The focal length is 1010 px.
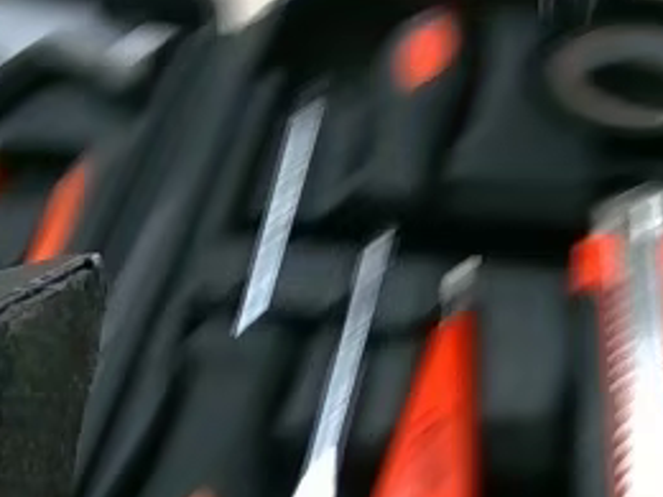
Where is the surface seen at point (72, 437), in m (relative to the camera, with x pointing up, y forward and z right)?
(-0.017, 0.092, -0.023)

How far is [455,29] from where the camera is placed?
0.279 meters

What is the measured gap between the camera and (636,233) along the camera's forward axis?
0.223m

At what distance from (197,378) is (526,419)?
67mm

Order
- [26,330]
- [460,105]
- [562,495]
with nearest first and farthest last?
[26,330] → [562,495] → [460,105]

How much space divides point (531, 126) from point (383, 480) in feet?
0.351

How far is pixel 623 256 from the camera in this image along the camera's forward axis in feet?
0.715

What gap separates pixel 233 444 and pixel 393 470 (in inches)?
1.23

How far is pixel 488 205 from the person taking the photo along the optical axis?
0.765ft

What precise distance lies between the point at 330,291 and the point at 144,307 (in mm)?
40

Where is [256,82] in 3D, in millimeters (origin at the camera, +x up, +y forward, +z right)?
(44, 278, -20)

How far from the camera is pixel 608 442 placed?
0.185m

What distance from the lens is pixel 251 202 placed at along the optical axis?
9.68 inches

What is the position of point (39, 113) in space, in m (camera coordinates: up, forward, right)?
(0.035, 0.277, -0.077)

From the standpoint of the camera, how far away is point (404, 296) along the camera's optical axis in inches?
8.65

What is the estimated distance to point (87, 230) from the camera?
0.233 m

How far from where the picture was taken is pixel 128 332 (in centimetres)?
21.0

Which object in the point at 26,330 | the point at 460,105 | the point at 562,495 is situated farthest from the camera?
the point at 460,105

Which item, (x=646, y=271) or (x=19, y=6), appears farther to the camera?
(x=19, y=6)

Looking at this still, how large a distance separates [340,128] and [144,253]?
6.5 cm

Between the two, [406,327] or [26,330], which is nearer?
[26,330]
